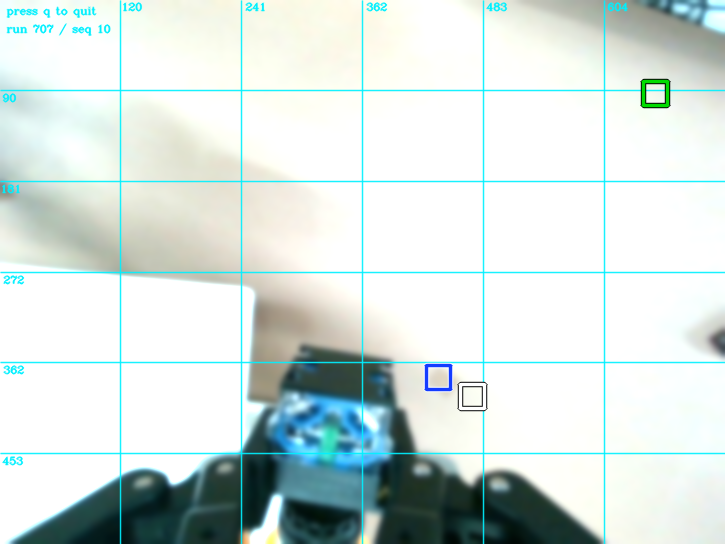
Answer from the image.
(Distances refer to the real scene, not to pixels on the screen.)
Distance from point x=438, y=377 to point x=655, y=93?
38.8 centimeters.
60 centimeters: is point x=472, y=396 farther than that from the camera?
No.
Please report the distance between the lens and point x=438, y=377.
49.5 centimeters.
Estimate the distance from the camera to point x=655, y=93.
46.7 centimeters.
